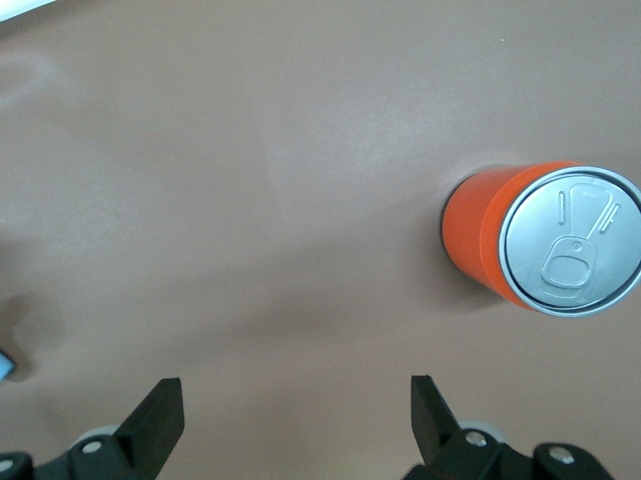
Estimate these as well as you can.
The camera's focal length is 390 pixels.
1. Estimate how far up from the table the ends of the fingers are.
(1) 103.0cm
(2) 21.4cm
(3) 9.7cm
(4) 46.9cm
(4)
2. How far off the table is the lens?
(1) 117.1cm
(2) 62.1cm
(2)
